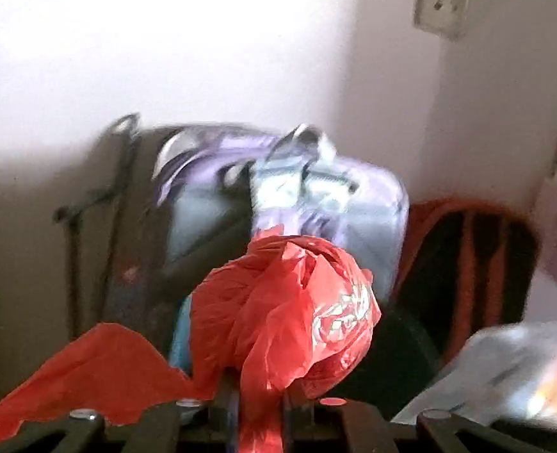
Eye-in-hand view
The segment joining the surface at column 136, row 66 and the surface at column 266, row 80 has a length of 7.1 inches.
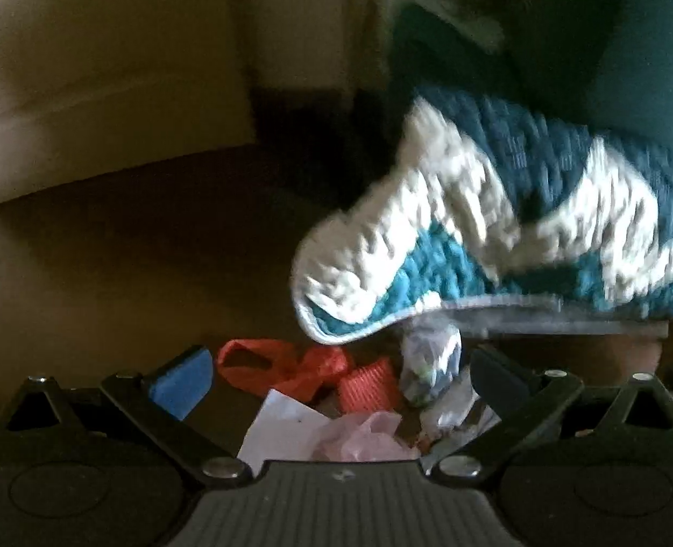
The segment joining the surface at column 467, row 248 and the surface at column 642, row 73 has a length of 8.3 inches.
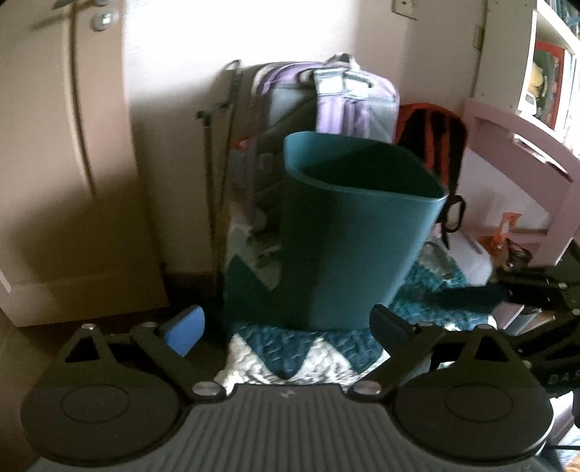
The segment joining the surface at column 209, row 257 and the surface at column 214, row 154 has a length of 15.1 inches.
